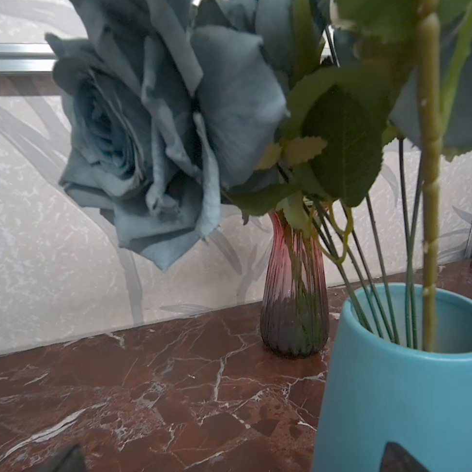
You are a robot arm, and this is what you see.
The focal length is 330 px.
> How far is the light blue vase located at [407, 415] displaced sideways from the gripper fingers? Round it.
7 centimetres to the right.
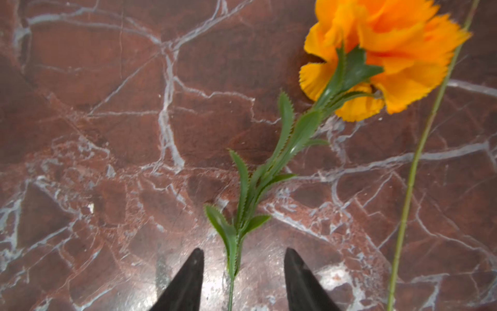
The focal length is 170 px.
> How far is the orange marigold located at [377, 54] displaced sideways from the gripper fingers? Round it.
6 centimetres to the right.
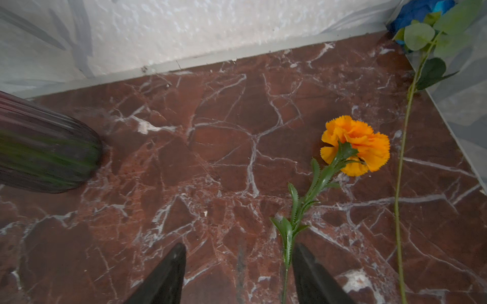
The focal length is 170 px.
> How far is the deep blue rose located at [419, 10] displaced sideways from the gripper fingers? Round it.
27 centimetres to the right.
